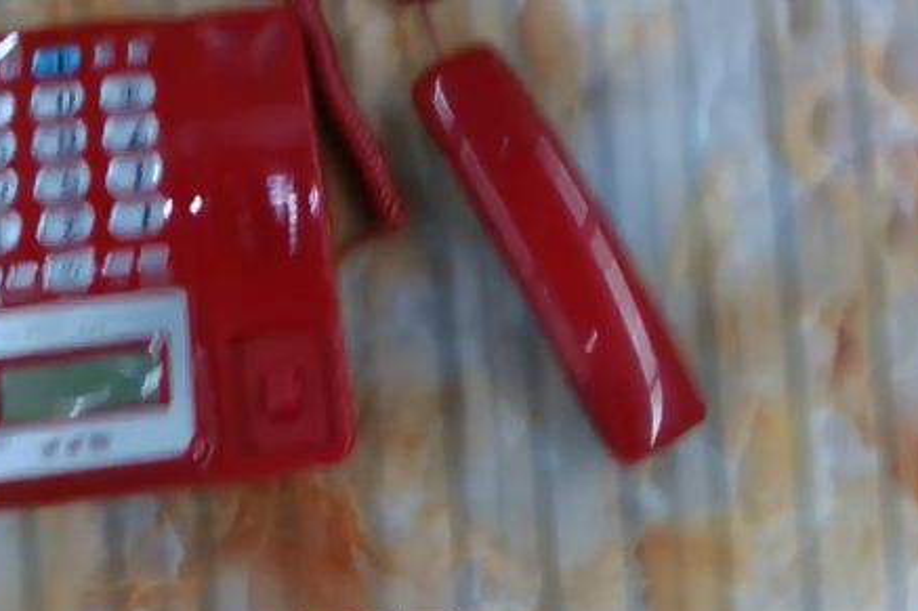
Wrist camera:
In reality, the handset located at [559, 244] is 4.7 centimeters wide.
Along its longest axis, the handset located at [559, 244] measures 19.4 centimeters.
